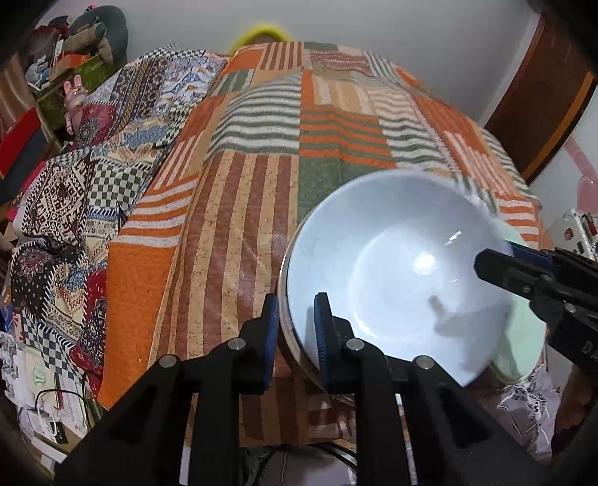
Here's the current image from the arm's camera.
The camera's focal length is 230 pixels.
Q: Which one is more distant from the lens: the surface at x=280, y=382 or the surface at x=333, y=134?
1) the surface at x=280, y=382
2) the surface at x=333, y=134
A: 2
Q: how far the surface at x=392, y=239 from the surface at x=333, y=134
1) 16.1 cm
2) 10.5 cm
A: 1
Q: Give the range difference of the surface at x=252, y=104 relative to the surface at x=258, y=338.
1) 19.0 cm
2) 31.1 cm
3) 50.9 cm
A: 1
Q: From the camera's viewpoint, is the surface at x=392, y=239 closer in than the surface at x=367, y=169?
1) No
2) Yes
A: 2
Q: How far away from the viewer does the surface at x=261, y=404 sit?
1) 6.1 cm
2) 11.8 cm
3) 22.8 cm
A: 2
